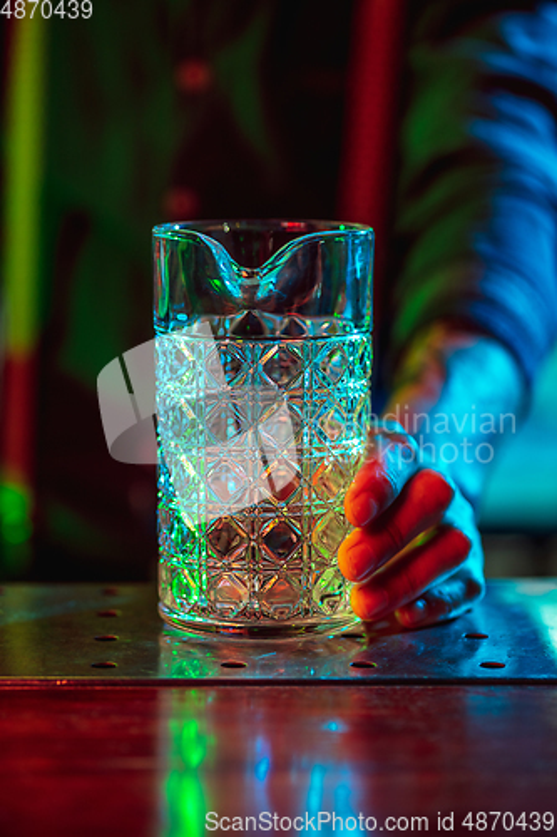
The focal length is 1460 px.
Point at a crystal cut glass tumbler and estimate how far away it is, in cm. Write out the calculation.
Location: (258, 419)
Edges: (251, 633), (268, 221)
Size in pixels = √((268 − 251)² + (633 − 221)²) = 412 px
Physical size ≈ 15.3 cm
Depth = focal length × physical size ÷ size in pixels = 1460 × 15.3 ÷ 412 = 54.2 cm
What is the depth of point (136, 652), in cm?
54.3
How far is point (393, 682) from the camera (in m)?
0.516
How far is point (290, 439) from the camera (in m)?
0.539
